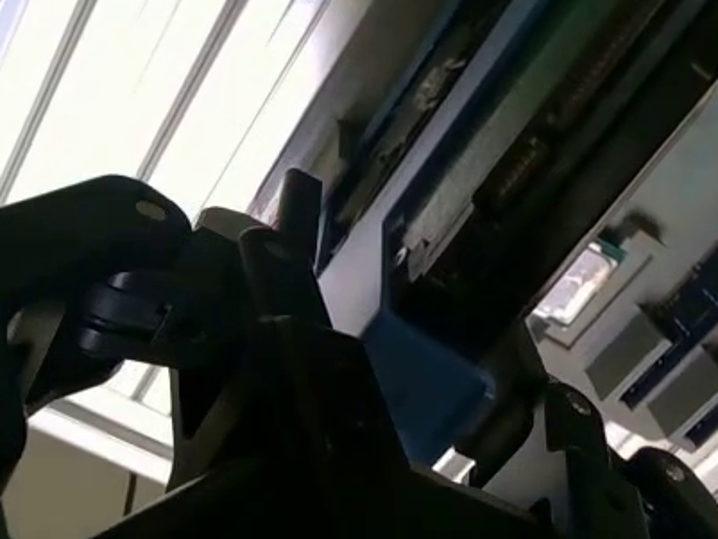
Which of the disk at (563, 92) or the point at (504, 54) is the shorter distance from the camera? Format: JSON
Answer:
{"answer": "disk at (563, 92)"}
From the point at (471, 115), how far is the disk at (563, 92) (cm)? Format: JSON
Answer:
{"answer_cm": 3.1}
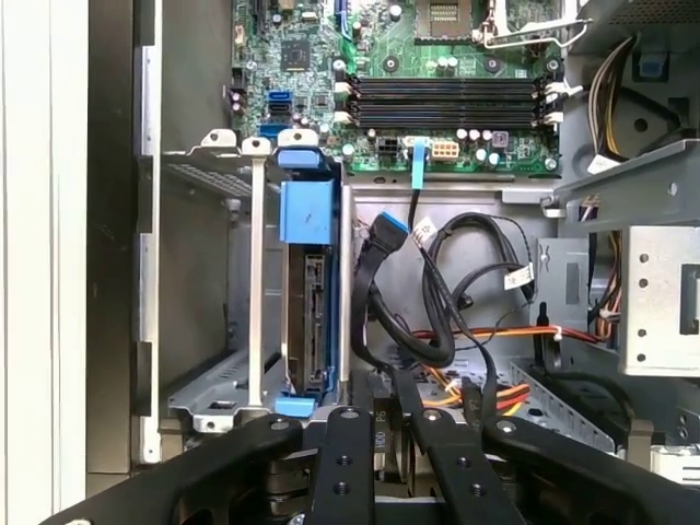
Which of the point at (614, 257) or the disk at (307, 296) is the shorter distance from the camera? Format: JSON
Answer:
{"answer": "disk at (307, 296)"}
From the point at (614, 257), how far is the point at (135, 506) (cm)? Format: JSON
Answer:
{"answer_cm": 33.9}
